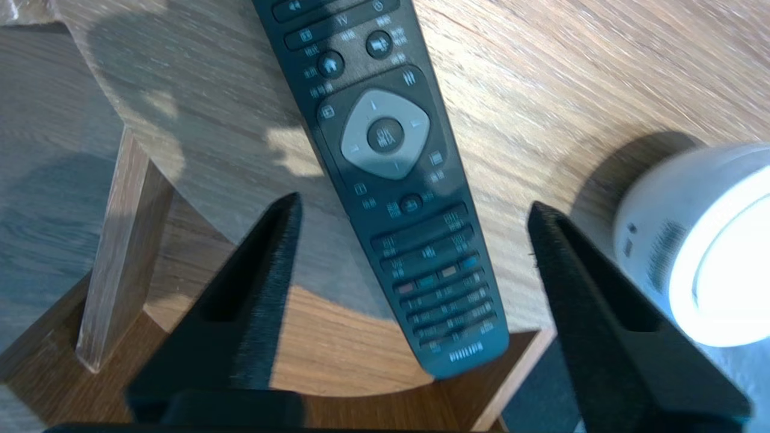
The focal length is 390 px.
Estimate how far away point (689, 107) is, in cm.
17.5
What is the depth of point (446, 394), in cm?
32.6
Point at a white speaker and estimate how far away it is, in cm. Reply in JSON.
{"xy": [692, 240], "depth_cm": 13.0}
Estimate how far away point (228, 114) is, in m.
0.153
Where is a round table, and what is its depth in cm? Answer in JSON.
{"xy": [541, 73], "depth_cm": 16.3}
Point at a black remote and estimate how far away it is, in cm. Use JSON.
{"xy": [385, 181], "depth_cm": 14.6}
